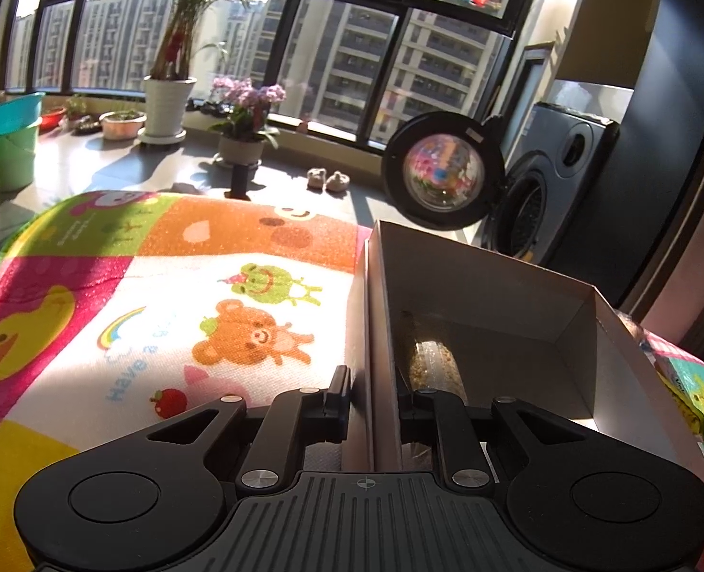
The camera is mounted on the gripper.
Could you estimate how far point (x=110, y=162) is from the camera, in centimetres? Digits only.
157

Could you estimate how far point (x=323, y=76) is from the camera, in centimetres? Digits only.
200

Could you estimate how far point (x=470, y=137) is from the camera, in centimetres? Digits only.
127

Could you estimate how far point (x=203, y=278) is from the camera, in centimetres? Digits only.
25

Could you estimate how far point (x=317, y=83) is from the camera, in centimetres? Digits only.
203

Could you estimate how far point (x=178, y=407) is from the camera, in centimetres? Digits only.
16

what is distance of point (x=651, y=321) to the camera
Give it in centimetres. Digits only.
52

Find the distance between point (x=651, y=321) and point (x=110, y=162). Give it in centimetres. Digits only.
231

